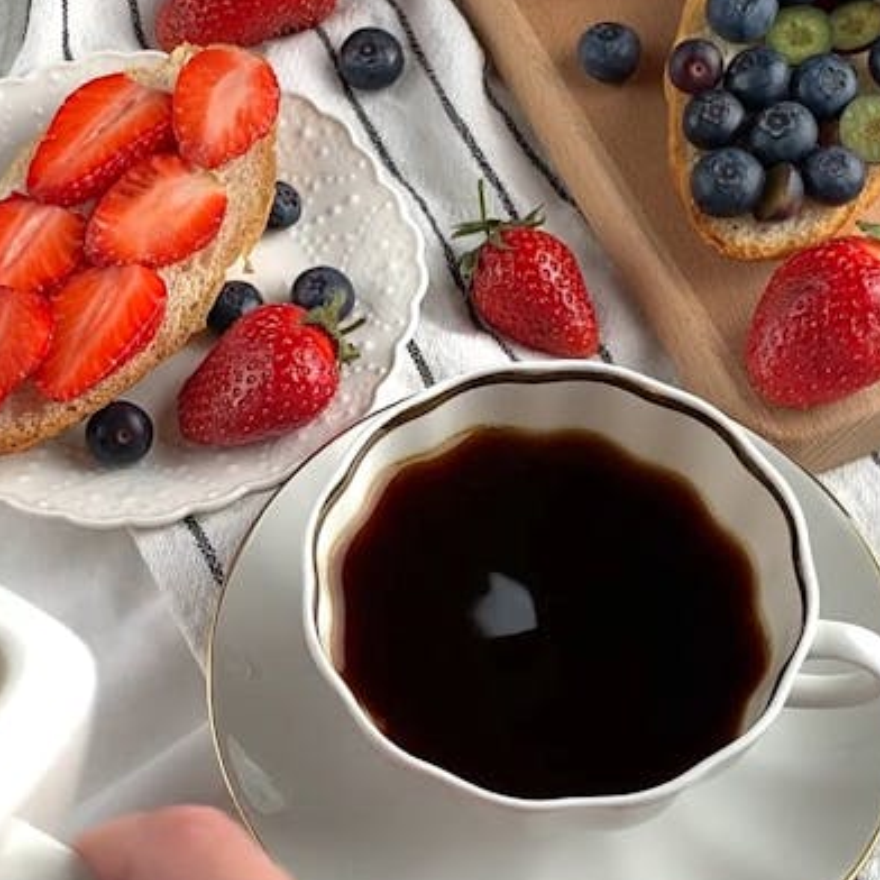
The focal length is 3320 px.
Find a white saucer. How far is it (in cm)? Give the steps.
Location: (560, 865)
Edges: (223, 757), (876, 838)
Span in pixels = √((876 - 223)² + (838 - 757)²) = 658 px
Actual span ≈ 13.5 cm
Depth = focal length · actual span / span in pixels = 3320 · 13.5 / 658 = 68.1 cm
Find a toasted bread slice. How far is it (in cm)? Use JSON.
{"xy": [697, 23], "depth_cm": 82.2}
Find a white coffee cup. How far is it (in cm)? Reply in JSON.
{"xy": [654, 443], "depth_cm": 68.9}
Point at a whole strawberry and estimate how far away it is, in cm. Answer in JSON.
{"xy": [838, 317], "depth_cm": 75.8}
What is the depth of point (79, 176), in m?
0.771
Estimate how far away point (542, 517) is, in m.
0.689
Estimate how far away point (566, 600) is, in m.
0.681
